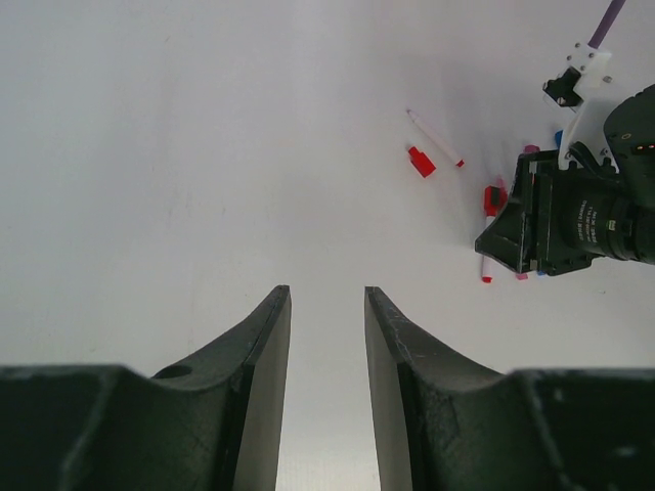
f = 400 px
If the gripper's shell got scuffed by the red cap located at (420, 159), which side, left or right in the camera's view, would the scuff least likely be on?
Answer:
Left.
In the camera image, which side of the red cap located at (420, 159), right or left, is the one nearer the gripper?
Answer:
Left.
